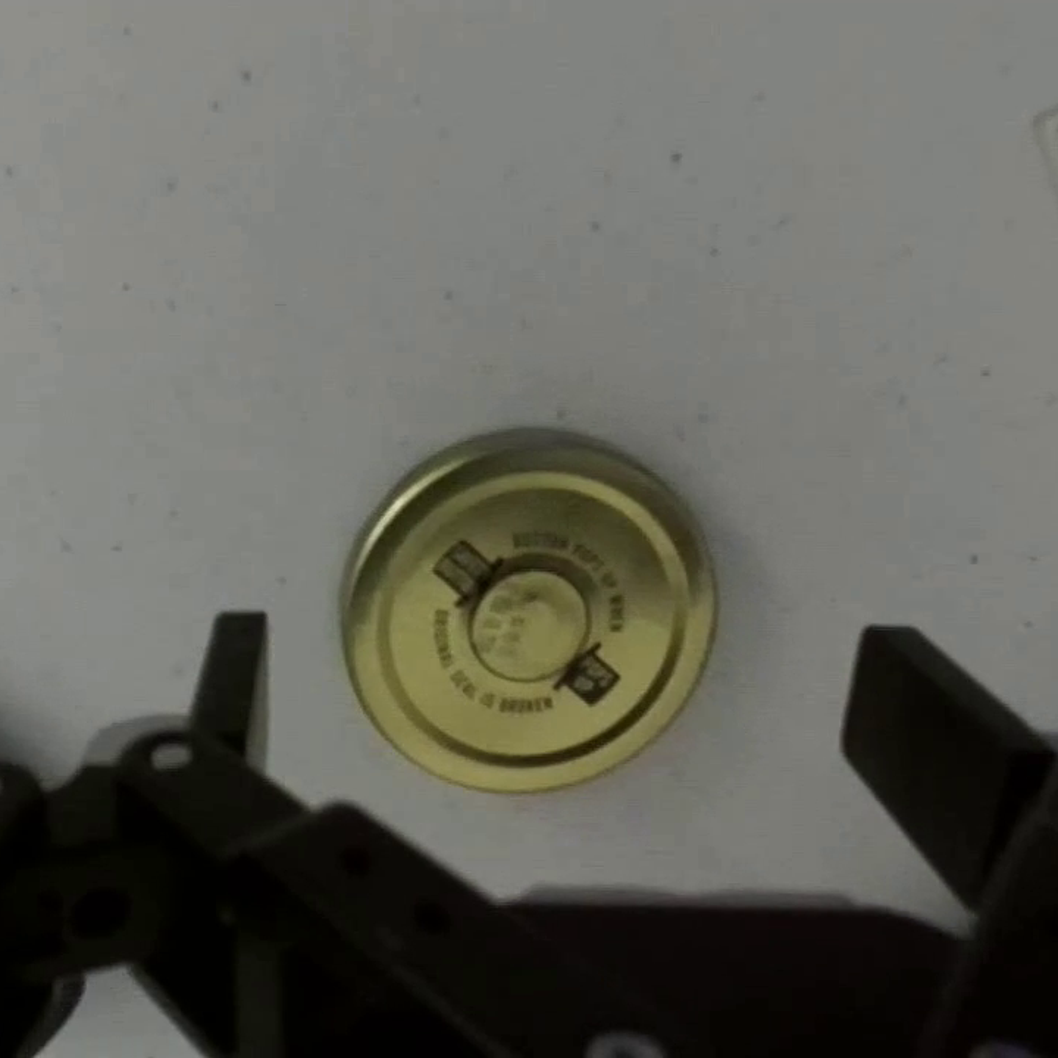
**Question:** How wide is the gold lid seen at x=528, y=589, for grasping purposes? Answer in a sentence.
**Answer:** A gripper closing on the gold lid seen at x=528, y=589 needs an opening of about 6.5 cm.

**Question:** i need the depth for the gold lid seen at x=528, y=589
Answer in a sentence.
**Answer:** The depth of the gold lid seen at x=528, y=589 is 18.3 cm.

